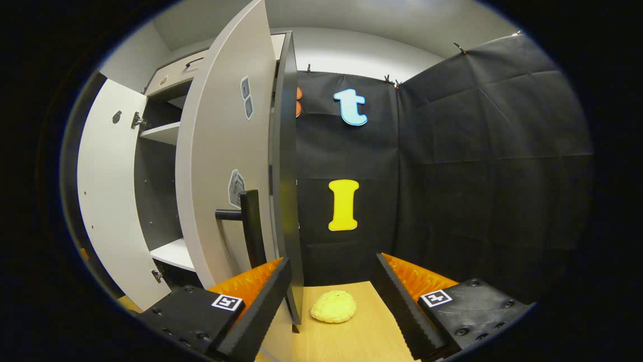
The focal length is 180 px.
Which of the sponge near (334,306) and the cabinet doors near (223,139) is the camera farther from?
the sponge
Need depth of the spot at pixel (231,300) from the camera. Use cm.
6.4 centimetres
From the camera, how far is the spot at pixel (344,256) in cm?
98.3 centimetres
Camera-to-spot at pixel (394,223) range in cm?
101.9 centimetres
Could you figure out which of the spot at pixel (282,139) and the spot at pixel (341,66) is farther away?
the spot at pixel (341,66)
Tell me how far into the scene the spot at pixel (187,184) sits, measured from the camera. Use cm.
9.5 centimetres
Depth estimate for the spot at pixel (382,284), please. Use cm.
10.5 centimetres
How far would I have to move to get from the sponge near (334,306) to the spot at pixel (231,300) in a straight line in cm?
60.0 centimetres
